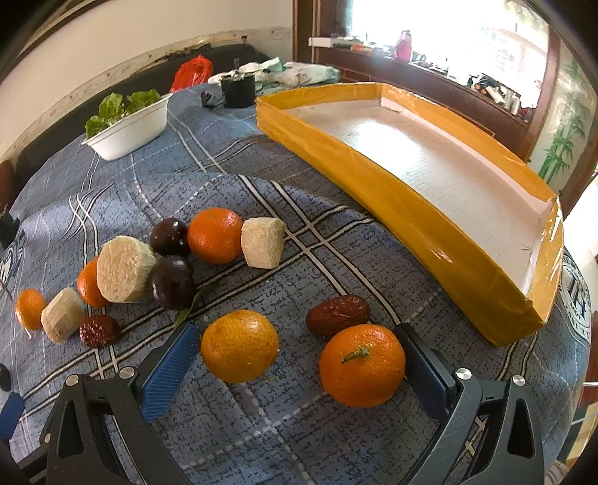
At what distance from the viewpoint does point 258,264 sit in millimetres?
125

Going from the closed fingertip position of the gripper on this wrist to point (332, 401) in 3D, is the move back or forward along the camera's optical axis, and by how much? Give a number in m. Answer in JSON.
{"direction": "back", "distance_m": 0.039}

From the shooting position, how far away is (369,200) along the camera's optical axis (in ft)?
0.469

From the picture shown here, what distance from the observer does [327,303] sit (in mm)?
108

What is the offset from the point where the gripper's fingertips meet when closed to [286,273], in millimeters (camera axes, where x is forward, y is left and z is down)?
(4, 6, -27)

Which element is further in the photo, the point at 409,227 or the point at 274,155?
the point at 274,155

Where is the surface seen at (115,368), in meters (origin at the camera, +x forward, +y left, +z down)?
(0.093, 0.107, 0.066)

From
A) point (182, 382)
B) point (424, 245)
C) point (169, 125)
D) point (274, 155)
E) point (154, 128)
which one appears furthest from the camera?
point (169, 125)

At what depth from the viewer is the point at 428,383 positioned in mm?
66

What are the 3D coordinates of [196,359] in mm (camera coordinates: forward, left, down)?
(103, 51, 53)

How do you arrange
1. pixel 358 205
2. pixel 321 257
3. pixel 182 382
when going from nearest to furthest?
pixel 182 382 < pixel 321 257 < pixel 358 205

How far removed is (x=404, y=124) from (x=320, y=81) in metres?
0.236

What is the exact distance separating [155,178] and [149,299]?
10.3 centimetres

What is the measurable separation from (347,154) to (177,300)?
0.135m

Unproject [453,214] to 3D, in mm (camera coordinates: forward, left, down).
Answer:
(155, -132, -36)

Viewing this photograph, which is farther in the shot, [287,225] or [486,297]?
[287,225]

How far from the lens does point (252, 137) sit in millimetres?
230

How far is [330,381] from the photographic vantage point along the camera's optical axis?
0.261ft

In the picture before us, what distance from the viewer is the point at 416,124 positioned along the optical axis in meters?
0.262

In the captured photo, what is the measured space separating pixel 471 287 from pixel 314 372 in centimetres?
9.3

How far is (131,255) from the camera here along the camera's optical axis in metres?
0.099

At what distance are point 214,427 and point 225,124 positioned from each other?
314mm

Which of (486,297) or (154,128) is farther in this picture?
(154,128)

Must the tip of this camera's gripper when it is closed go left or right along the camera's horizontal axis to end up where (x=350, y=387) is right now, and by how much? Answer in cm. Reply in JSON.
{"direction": "right", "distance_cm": 2.0}

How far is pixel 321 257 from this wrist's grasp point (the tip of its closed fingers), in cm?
4.1

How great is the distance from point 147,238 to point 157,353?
110mm

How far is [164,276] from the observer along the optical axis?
0.348 ft
